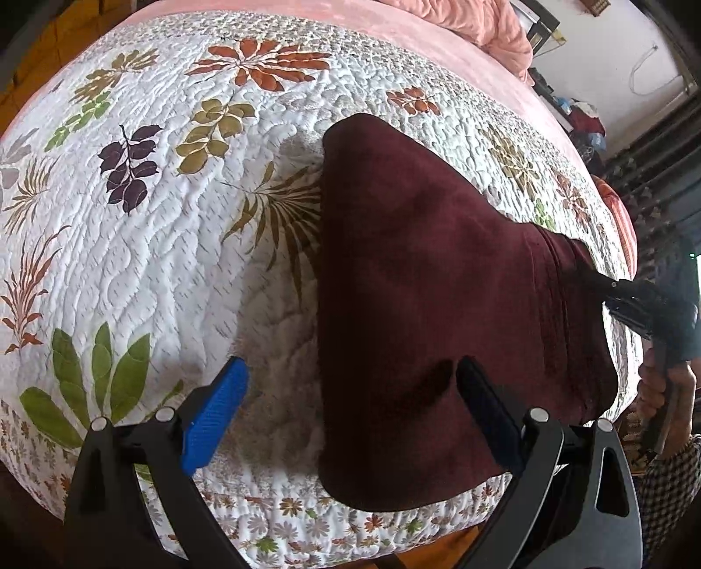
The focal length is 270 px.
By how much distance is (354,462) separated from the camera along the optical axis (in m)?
0.098

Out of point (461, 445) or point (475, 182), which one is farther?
point (475, 182)

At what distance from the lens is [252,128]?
0.188m

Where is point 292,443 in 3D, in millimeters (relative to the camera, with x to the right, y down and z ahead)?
(-35, 91, 135)

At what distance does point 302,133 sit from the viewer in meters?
0.203

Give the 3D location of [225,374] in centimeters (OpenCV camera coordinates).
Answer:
(-5.2, 3.6, 9.7)

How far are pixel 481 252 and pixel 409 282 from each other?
5.7cm

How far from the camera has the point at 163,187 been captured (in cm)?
14.8

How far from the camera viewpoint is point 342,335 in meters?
0.120

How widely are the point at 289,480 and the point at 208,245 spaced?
6.03 inches

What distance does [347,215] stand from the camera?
139 millimetres

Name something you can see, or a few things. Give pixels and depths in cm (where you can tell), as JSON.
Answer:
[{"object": "floral quilt", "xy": [153, 241], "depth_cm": 13.8}, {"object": "maroon pants", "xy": [438, 306], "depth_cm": 12.4}, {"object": "pink blanket", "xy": [460, 17]}]

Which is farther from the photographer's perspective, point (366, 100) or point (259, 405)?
point (366, 100)

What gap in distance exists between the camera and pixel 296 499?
0.120m

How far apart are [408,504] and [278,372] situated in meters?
0.102

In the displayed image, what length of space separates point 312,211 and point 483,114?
421 mm

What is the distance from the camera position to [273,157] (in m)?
0.186
